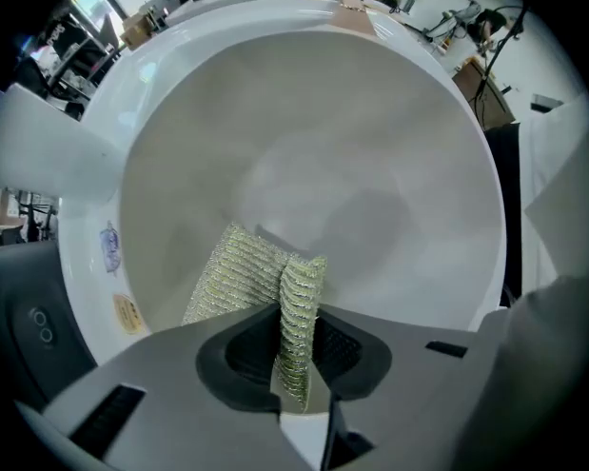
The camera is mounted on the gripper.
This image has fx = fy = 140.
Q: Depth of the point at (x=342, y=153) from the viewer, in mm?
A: 129
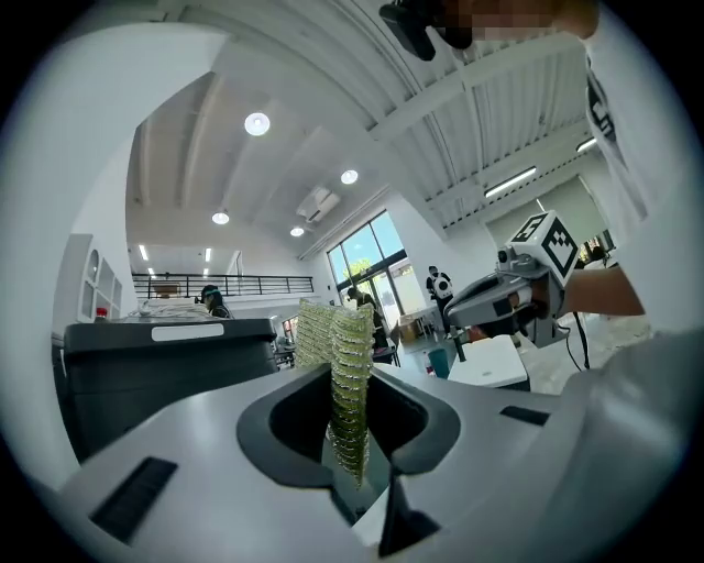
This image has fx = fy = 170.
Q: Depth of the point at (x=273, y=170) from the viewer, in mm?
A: 4140
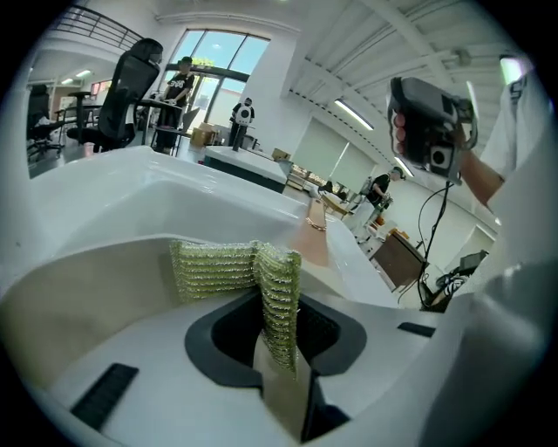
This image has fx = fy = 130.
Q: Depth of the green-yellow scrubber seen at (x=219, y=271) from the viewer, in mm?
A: 95
